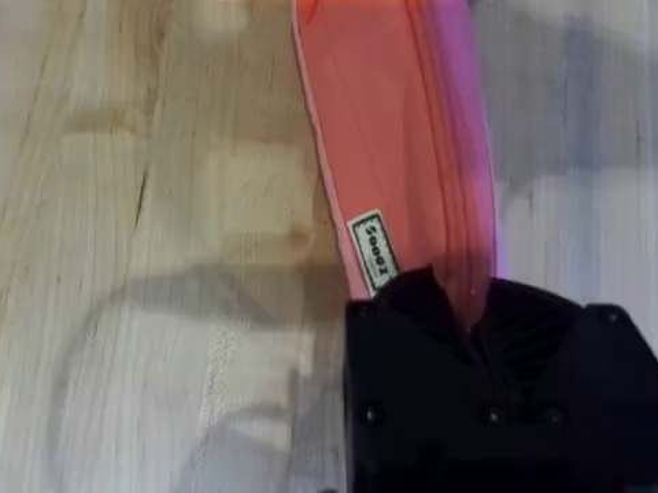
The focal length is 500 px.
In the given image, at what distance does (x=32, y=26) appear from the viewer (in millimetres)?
282

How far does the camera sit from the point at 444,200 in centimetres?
17.7

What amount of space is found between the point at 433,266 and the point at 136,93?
0.644ft

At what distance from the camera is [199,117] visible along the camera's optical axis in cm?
27.7

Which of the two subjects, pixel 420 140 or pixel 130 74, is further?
pixel 130 74

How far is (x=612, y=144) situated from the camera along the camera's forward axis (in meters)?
0.289

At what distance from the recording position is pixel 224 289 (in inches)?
10.19

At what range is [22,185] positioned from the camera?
10.38 inches

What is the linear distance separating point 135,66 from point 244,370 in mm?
178

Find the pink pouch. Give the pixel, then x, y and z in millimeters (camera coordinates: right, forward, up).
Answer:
(395, 137), at (26, 193, 42)

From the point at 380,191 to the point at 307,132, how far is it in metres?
0.094

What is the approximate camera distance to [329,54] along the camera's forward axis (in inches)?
8.40

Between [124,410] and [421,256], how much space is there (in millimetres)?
165

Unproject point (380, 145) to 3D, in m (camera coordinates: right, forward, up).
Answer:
(0.021, 0.199, 0.040)

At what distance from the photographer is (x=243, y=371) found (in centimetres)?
25.1

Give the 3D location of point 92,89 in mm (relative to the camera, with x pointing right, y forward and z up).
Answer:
(-130, 276, 86)

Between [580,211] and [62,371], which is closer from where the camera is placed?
[62,371]
